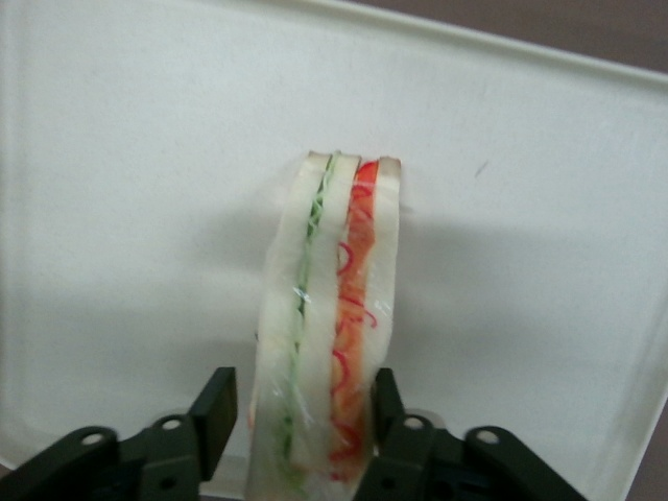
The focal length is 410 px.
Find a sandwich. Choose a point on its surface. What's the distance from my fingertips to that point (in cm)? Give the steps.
Where the fingertips would meet: pixel (306, 385), depth ≈ 16.3 cm
Sandwich: pixel (329, 312), depth ≈ 14.0 cm
Forward = object depth - fingertip depth = 14.0 - 16.3 = -2.3 cm
Right of the fingertips ≈ 1.0 cm
Down from the fingertips ≈ -3.3 cm
Total distance = √(forward² + right² + down²) = √((-2.3)² + 1.0² + (-3.3)²) = 4.1 cm
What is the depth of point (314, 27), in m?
0.187
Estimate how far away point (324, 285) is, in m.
0.143
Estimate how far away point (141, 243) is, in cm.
20.6
